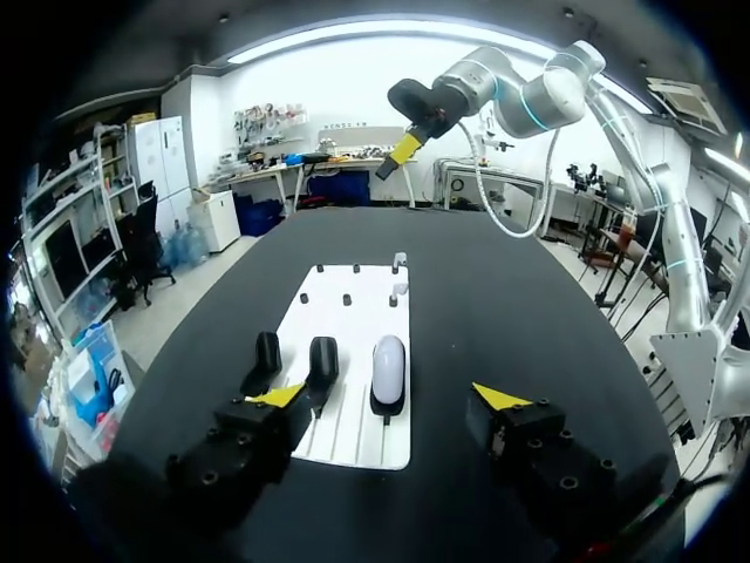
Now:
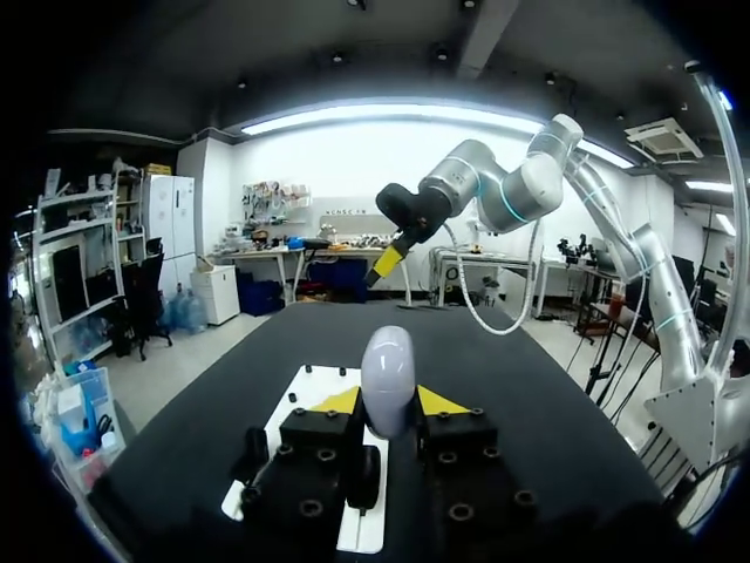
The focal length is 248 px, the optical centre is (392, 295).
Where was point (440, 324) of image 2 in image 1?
[453, 224]
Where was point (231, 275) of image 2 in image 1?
[229, 200]
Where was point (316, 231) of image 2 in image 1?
[315, 146]
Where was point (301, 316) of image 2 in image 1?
[307, 220]
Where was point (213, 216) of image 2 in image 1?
[205, 148]
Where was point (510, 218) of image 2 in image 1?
[530, 123]
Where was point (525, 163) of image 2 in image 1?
[546, 74]
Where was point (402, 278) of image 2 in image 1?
[405, 188]
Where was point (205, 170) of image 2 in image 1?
[192, 106]
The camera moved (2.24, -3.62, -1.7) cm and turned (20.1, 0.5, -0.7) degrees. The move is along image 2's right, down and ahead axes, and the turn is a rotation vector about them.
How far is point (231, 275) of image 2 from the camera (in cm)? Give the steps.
Same point in image 1: (229, 200)
Lens distortion: too large to triangulate
Depth by eye: about 242.1 cm
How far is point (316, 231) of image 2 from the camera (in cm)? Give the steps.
Same point in image 1: (315, 146)
Lens distortion: too large to triangulate
Depth by eye: about 312.3 cm
